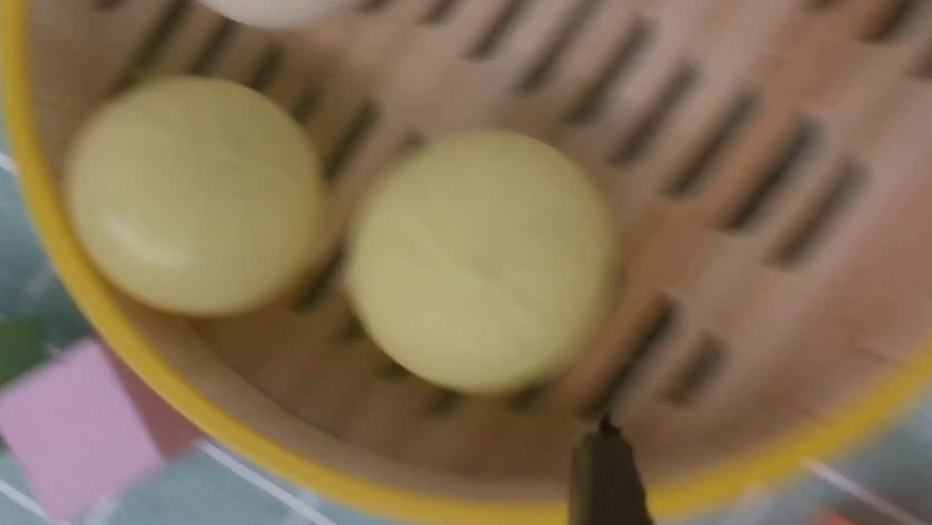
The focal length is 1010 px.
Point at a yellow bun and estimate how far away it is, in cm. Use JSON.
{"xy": [193, 184], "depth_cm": 20.2}
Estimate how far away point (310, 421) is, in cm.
23.7
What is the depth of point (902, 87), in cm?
22.0
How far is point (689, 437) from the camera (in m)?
0.22
